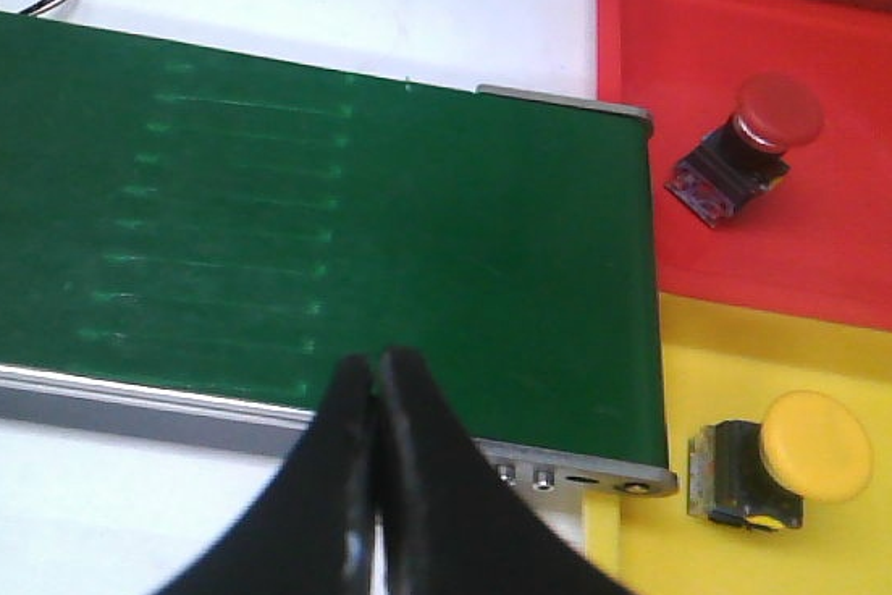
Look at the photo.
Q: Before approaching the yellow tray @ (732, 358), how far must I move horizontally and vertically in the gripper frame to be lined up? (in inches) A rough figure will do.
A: Right by 6 in, down by 5 in.
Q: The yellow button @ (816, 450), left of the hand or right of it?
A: Right.
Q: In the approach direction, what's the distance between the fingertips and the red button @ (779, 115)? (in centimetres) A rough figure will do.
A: 24 cm.
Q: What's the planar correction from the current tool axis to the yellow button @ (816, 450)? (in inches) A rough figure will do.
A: Right by 6 in, down by 4 in.
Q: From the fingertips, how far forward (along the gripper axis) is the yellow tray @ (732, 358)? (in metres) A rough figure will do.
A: 0.22 m.
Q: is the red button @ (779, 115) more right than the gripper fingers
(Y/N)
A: Y.
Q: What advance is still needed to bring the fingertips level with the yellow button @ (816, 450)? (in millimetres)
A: 130 mm.
